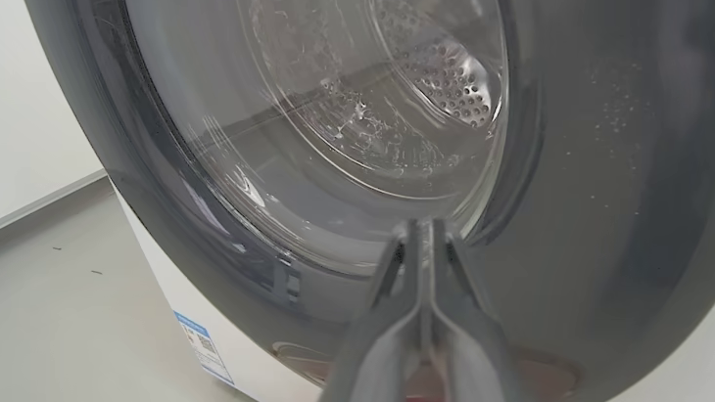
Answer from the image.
From the viewpoint of this photo, the spot at pixel (x=19, y=358) is 75.2 centimeters away.
Measured from the camera, the spot at pixel (x=5, y=206) is 95.3 centimeters away.
The picture puts the spot at pixel (x=11, y=94) at a depth of 92.0 centimeters.
The z-distance from the camera to the spot at pixel (x=74, y=62) is 37.1 centimeters.
Straight-line distance, the spot at pixel (x=235, y=222) to the spot at pixel (x=19, y=358): 60.4 centimeters.
distance from the spot at pixel (x=11, y=94) to the spot at pixel (x=376, y=177) is roughly 87.5 centimeters
